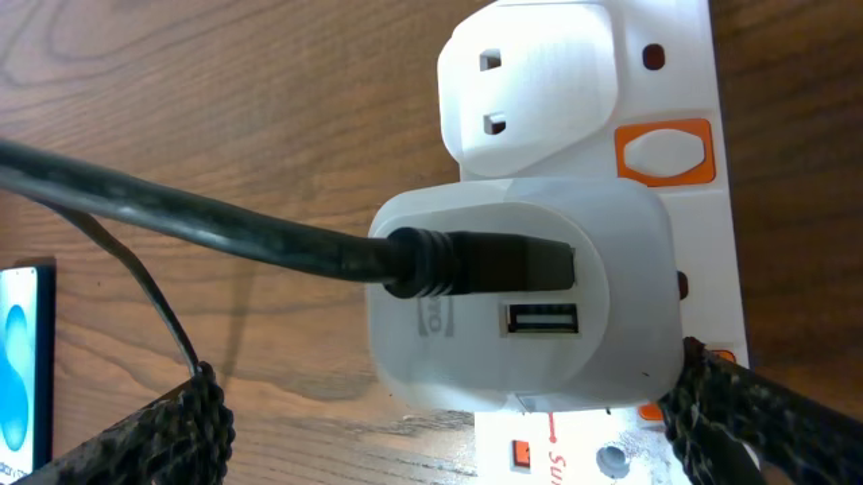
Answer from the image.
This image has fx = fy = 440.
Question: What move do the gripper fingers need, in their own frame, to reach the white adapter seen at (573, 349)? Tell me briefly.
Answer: 26 millimeters right, 21 millimeters up and 9 millimeters back from the fingertips.

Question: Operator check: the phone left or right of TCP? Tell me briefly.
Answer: Left, that's it.

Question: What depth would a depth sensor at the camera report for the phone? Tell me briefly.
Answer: Depth: 302 millimeters.

